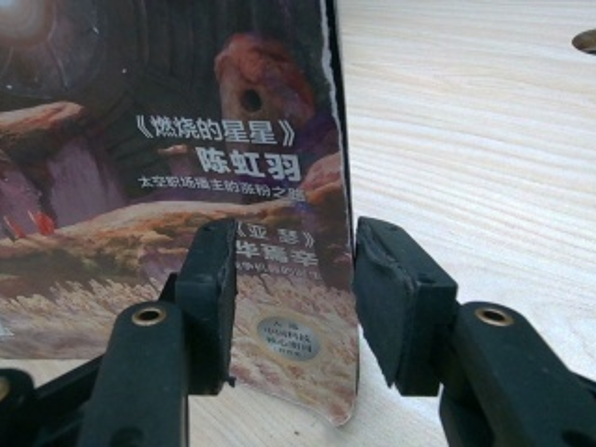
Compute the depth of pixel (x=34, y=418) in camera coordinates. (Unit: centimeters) The depth is 5.4 cm.
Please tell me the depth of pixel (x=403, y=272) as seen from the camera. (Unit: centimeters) It's 7.6 cm away.
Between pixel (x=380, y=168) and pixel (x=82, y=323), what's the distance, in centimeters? ~18.9 cm
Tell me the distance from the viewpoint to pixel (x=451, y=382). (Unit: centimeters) I'd say 7.3 cm.
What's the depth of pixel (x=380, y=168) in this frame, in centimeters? Roughly 26.1 cm.
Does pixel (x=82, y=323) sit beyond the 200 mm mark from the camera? No.
